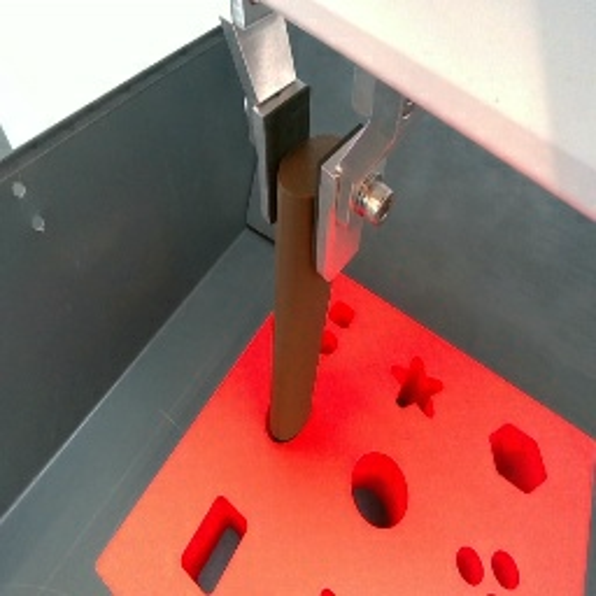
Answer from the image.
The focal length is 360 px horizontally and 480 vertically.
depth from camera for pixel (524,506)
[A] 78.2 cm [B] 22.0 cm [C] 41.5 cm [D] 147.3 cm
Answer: [B]
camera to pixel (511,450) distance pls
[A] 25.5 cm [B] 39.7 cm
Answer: [A]
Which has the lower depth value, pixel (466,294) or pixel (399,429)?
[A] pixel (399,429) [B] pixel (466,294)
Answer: [A]
